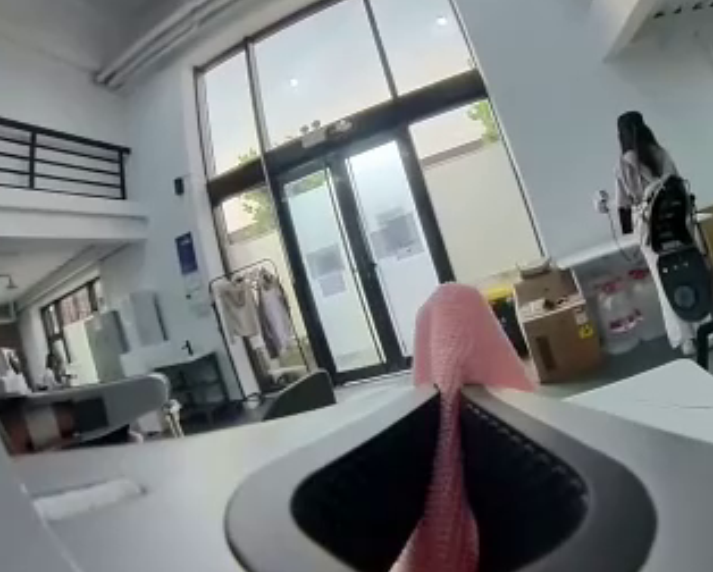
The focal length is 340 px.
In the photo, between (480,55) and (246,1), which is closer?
(480,55)

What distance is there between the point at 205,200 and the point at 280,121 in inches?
48.77

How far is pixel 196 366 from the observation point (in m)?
3.99

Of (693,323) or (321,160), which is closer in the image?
(693,323)

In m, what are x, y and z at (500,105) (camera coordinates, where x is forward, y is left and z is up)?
(2.431, -1.149, 1.500)

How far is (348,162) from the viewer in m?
3.33

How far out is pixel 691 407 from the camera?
310mm

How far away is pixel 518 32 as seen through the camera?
2.23 metres

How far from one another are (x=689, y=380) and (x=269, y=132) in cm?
401.4

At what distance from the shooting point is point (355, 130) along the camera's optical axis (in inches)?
125.43

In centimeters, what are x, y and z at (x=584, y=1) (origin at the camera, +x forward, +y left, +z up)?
(190.4, -185.6, 247.1)

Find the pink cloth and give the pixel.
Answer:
(448,421)

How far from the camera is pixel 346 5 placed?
10.174ft

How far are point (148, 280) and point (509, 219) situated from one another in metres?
4.23

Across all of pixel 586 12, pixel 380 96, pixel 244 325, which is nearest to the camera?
pixel 586 12

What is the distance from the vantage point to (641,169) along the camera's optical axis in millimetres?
1335

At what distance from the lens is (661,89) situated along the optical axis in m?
1.79

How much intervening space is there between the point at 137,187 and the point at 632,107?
5.52 metres
